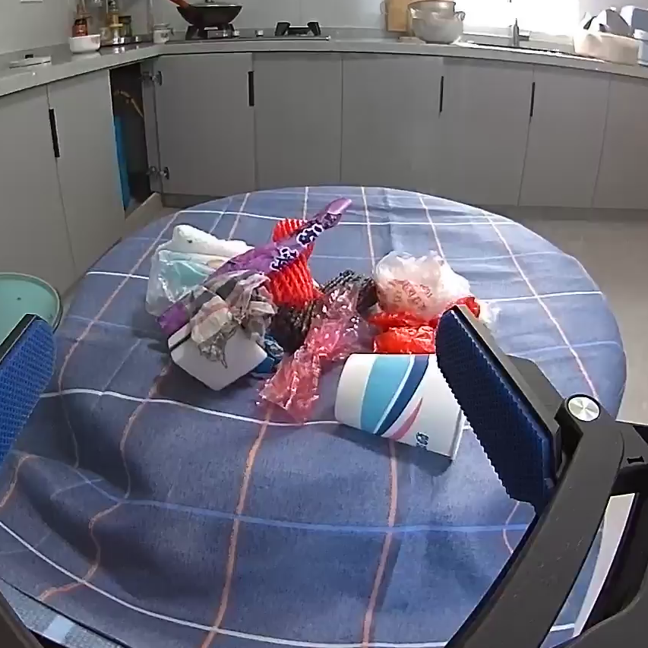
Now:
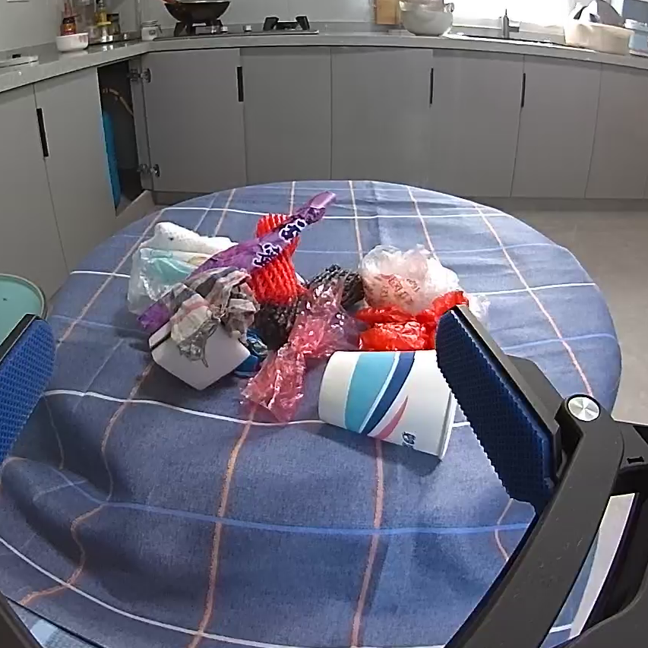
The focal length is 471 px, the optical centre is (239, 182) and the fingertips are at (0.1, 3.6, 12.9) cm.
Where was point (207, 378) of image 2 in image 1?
[224, 379]
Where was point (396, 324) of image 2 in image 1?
[410, 328]
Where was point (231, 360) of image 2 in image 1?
[249, 361]
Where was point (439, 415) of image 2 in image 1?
[452, 417]
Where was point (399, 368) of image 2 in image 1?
[413, 371]
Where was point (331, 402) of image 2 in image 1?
[347, 403]
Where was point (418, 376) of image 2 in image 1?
[432, 379]
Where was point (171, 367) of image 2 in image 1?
[189, 368]
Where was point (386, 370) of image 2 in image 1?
[402, 372]
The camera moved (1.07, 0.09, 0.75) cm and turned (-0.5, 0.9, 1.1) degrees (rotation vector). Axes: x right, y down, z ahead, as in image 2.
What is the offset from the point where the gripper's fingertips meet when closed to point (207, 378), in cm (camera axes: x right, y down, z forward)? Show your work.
Match in image 1: (224, 379)
Lens distortion: too large to triangulate
Estimated depth ≈ 33.1 cm
Right of the camera ≈ -2.5 cm
Down from the camera ≈ 14.7 cm
Offset = (right, down, depth) − fingertips = (-2.5, 14.7, 33.1) − (0.1, 3.6, 12.9) = (-2.6, 11.1, 20.2) cm
Is that point where the fingertips would close? no
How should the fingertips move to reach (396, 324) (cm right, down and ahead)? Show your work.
Match in image 1: (410, 328)
Lens distortion: too large to triangulate
Estimated depth ≈ 34.4 cm
Right of the camera ≈ 12.4 cm
Down from the camera ≈ 11.2 cm
Offset = (right, down, depth) − fingertips = (12.4, 11.2, 34.4) − (0.1, 3.6, 12.9) = (12.3, 7.6, 21.5) cm
Is that point where the fingertips would close? no
